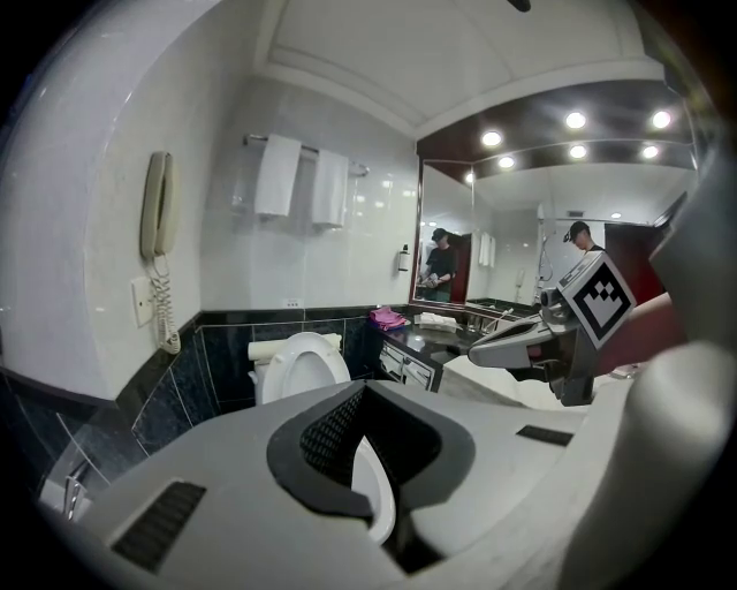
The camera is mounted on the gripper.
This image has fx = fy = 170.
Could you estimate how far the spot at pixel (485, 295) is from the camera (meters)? Maybe 1.055 m.
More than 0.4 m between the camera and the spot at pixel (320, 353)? Yes
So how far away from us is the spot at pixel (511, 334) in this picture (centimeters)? Estimated at 19.3 cm.
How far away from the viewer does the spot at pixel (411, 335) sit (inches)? 33.4 in or so.
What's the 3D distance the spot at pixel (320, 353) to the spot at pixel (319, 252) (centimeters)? Around 45.9 cm, point to point.
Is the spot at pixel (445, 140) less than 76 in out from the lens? Yes
